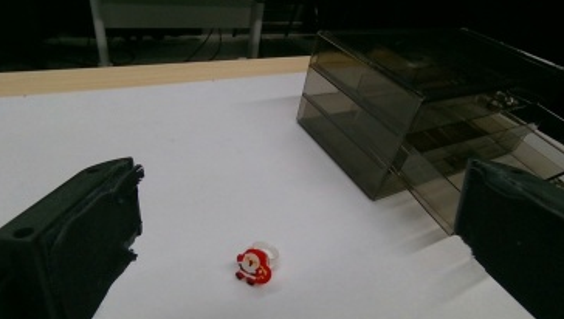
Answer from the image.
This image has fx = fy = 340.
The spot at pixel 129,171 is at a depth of 87 millimeters.
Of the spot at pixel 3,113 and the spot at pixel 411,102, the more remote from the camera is the spot at pixel 3,113.
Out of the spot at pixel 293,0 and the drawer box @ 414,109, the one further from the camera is the spot at pixel 293,0.
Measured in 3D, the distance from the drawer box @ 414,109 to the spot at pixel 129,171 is 212 millimeters.
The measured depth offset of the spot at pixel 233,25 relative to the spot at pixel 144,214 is 1428 millimeters.
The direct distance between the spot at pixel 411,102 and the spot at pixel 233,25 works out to 1593 millimeters.
